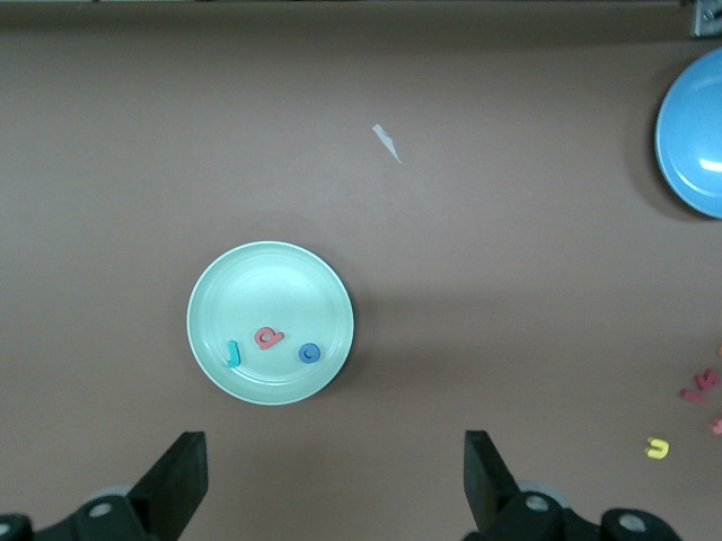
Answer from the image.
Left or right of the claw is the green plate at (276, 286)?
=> left
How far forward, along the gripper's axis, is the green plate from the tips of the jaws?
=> 0.374 m
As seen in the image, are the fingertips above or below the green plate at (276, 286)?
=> below
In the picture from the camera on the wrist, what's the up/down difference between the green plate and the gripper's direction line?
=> up 0.015 m
